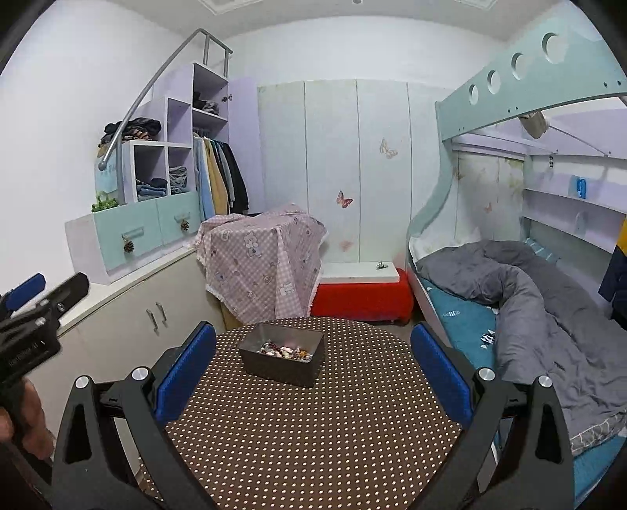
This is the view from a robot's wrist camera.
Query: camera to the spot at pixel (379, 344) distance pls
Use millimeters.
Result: Around 488 millimeters
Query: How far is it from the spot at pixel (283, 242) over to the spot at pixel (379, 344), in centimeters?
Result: Around 78.5 centimeters
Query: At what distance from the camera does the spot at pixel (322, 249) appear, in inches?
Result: Around 75.5 inches
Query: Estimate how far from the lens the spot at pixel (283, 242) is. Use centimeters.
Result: Around 117.2 centimeters
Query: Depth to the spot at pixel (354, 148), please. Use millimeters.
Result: Around 1640 millimeters
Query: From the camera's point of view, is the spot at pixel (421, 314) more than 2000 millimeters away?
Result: No
